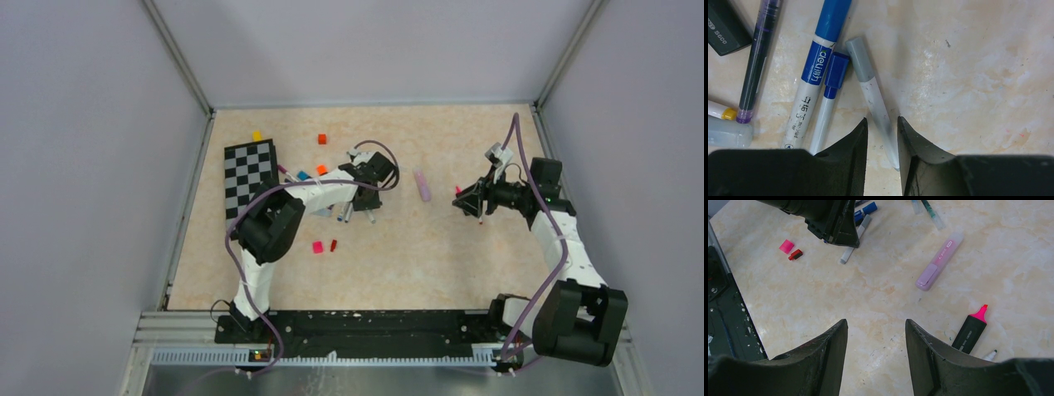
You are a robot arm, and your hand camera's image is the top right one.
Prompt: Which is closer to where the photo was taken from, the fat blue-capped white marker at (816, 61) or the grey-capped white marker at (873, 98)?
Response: The fat blue-capped white marker.

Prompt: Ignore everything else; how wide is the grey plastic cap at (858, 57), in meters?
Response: 0.012 m.

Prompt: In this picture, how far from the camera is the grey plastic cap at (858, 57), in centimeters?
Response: 12.3 cm.

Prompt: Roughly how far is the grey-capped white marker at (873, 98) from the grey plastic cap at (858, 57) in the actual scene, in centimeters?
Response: 3.3 cm.

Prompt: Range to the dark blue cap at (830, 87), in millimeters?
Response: 128 mm.

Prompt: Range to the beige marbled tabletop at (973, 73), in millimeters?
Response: 142 mm.

